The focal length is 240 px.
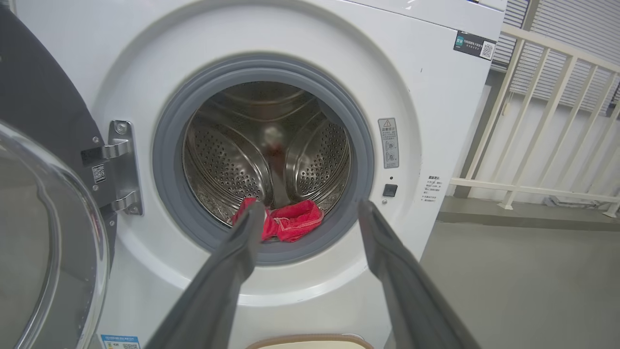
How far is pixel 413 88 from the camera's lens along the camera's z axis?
325 mm

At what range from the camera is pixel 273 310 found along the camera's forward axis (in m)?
0.446

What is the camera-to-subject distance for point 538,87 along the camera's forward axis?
4.223ft

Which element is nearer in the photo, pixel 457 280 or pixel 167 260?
pixel 167 260

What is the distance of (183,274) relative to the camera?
0.407 m

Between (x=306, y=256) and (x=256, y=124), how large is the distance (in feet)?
1.388

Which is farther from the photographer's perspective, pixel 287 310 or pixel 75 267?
pixel 287 310

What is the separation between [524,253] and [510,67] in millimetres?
997

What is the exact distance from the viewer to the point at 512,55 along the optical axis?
1.197 meters

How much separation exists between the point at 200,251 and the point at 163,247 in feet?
0.191

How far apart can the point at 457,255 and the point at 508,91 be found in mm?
1018

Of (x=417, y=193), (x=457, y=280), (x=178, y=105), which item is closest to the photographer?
(x=178, y=105)

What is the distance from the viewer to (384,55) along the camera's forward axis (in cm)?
30.4

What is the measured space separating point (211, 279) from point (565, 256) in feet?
6.033

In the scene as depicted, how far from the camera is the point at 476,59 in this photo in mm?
321

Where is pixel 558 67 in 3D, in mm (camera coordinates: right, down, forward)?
(1391, -678, 1235)

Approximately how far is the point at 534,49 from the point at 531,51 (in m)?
0.017

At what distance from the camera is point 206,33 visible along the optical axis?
283mm

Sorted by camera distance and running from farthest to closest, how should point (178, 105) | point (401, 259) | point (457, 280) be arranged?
point (457, 280)
point (178, 105)
point (401, 259)

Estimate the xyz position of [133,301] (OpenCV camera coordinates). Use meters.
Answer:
(-0.305, 0.196, 0.395)

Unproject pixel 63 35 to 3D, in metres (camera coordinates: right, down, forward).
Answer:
(-0.283, -0.175, 0.248)

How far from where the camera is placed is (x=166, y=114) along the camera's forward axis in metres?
0.310

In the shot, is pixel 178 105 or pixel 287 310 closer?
pixel 178 105
